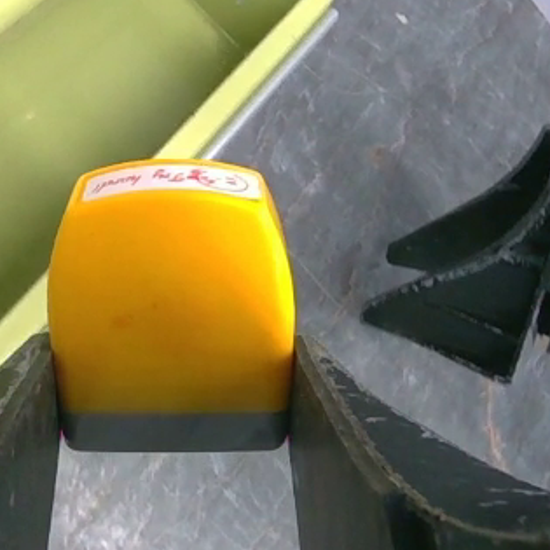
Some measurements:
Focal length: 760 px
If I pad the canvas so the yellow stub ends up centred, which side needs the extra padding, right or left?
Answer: Left
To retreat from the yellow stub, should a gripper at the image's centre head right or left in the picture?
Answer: Right
